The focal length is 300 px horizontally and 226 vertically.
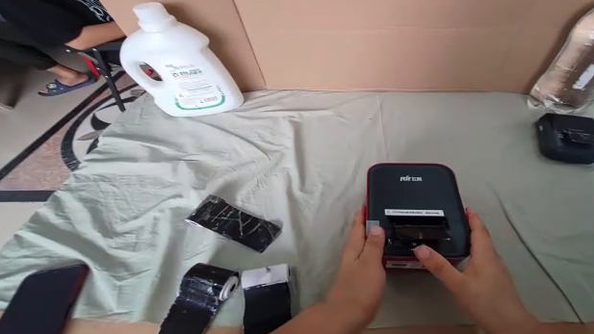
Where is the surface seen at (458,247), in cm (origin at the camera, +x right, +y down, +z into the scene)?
(18.2, 11.7, 33.8)

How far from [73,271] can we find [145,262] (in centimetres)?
10.0

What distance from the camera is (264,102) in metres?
0.724

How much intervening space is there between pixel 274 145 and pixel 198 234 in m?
0.232

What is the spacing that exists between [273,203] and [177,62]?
388 millimetres

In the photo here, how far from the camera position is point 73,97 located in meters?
1.857

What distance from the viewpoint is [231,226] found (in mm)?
516

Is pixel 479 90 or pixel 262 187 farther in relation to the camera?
pixel 479 90

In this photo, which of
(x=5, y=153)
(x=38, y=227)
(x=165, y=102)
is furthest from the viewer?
(x=5, y=153)

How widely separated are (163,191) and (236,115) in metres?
0.251

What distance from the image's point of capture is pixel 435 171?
1.315 ft

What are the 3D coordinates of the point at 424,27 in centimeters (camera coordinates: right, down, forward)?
(24.3, -35.3, 49.6)

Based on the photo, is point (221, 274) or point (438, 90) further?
point (438, 90)

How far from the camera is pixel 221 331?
1.421 ft

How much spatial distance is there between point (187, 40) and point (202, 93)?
14.6 centimetres

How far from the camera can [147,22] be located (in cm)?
51.4

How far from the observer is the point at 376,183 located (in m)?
0.410

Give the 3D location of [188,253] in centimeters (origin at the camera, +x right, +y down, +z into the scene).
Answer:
(-15.0, 15.7, 50.7)

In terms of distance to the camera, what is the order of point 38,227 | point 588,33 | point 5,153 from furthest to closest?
point 5,153 > point 38,227 > point 588,33

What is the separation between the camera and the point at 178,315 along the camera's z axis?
0.450 meters

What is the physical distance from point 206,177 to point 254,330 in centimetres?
30.6

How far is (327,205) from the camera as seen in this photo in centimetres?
51.2

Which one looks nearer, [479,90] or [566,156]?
[566,156]
